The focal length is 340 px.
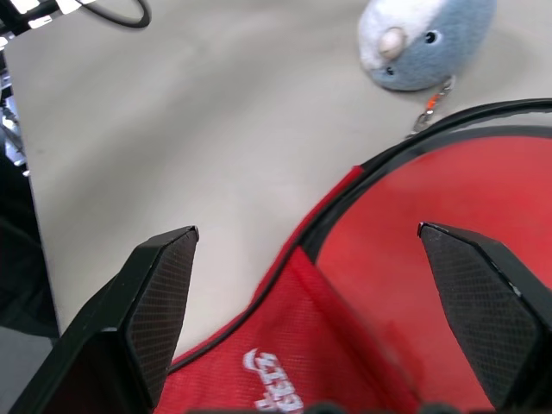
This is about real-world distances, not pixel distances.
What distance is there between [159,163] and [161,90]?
0.08 metres

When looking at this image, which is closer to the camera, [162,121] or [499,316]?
[499,316]

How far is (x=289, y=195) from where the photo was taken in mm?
198

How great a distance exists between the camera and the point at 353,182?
7.51 inches

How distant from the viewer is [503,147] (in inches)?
7.16

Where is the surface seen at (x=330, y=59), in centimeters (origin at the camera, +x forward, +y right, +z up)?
(26.0, 4.5, 11.4)

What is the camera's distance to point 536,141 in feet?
0.59

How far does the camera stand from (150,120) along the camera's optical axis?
0.875 ft

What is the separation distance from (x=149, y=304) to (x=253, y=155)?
16.4 cm

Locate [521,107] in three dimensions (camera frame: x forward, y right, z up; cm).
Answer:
(18.6, 13.8, 5.6)

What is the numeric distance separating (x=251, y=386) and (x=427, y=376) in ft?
0.24

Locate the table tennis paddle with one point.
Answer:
[405,249]

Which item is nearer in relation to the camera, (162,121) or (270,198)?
(270,198)

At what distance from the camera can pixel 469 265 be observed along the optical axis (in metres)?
0.08

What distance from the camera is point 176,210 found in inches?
8.34

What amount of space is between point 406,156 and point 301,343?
0.380ft

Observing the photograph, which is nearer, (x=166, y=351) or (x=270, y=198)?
(x=166, y=351)

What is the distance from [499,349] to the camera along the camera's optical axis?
0.221 ft
